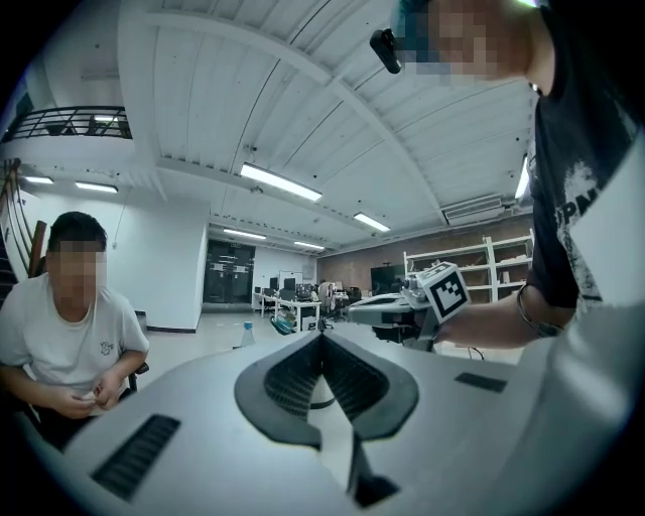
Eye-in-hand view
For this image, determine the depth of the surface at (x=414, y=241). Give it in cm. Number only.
409.8
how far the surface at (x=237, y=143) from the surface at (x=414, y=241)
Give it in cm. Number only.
472.6
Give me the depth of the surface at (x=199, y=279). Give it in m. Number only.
3.039
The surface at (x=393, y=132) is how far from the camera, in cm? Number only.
139.5
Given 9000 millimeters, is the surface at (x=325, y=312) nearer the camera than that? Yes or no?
yes
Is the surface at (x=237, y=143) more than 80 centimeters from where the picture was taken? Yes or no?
yes
